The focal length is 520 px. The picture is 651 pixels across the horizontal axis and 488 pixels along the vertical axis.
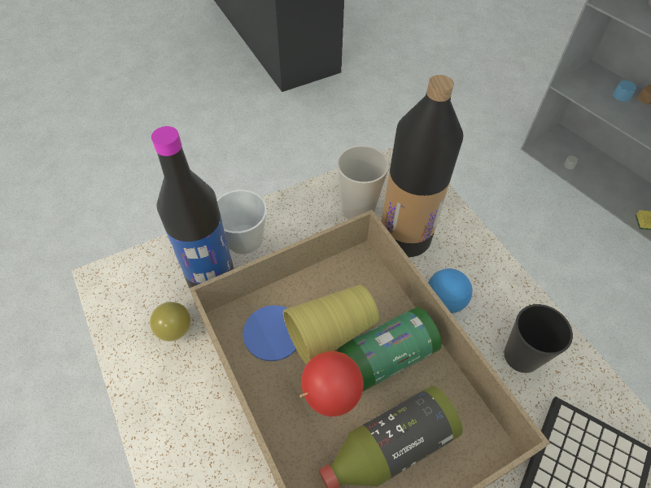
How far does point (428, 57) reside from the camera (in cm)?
218.8

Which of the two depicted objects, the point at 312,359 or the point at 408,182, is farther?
the point at 408,182

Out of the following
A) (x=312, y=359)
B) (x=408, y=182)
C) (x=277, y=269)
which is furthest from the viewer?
(x=277, y=269)

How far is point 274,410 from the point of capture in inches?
27.40

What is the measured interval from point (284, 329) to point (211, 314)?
4.53 inches

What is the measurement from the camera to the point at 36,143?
1867mm

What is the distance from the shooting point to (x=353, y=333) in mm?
679

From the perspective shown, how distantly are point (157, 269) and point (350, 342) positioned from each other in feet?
1.13

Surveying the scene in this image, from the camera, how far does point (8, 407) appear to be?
4.332 feet

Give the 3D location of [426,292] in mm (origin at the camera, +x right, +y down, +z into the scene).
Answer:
(144, 69, 731)

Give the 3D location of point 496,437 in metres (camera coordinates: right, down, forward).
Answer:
(0.225, 0.255, 0.678)

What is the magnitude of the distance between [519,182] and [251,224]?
122.5 cm

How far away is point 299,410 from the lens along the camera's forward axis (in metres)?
0.70

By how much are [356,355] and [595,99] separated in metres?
1.37

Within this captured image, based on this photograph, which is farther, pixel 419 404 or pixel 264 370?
pixel 264 370

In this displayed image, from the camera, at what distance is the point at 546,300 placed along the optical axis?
0.80 meters

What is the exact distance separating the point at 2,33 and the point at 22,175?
90.7cm

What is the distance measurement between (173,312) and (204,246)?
0.362 ft

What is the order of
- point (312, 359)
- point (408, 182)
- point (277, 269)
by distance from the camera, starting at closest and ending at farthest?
point (312, 359) → point (408, 182) → point (277, 269)

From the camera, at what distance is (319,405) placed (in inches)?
23.76

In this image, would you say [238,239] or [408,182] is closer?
[408,182]

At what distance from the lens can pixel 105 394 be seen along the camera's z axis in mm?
1342

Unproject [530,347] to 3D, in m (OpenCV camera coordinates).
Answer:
(0.262, 0.133, 0.658)
